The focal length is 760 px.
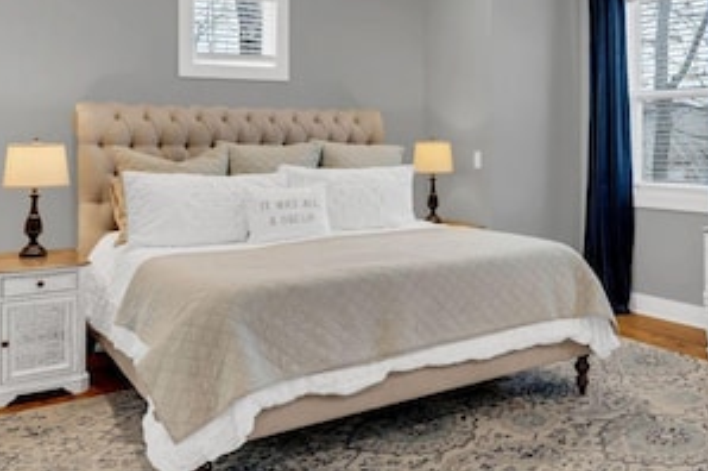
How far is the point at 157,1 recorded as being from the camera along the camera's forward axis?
192 inches

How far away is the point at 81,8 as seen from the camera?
4.69 meters

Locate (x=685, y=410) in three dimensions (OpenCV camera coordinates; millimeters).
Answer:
(1526, 807, 3402)

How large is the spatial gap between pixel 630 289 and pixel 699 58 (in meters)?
1.71

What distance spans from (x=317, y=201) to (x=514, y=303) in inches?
52.6

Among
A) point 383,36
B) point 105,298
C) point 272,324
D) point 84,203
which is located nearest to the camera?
point 272,324

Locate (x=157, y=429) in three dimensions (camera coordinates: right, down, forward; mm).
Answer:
(-650, 655, 2918)

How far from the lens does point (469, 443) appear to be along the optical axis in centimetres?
323

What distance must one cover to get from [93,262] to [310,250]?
4.13 ft

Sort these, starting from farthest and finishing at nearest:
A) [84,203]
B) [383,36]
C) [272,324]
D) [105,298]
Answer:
[383,36]
[84,203]
[105,298]
[272,324]

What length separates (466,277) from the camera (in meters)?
3.31

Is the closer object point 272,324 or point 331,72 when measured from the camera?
point 272,324

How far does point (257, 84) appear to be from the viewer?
5.23 metres

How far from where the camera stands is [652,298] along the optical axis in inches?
204

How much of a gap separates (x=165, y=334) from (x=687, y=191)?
3481mm

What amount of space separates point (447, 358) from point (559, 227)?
2.65 m

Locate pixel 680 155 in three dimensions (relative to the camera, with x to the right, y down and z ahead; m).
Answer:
(2.24, -0.53, 4.91)

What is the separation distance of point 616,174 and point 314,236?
2.32 metres

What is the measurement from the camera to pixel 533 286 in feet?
11.4

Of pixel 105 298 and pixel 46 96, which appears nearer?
pixel 105 298

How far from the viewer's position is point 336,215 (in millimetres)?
4397

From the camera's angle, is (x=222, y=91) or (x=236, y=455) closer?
(x=236, y=455)

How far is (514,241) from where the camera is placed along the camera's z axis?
12.5 feet
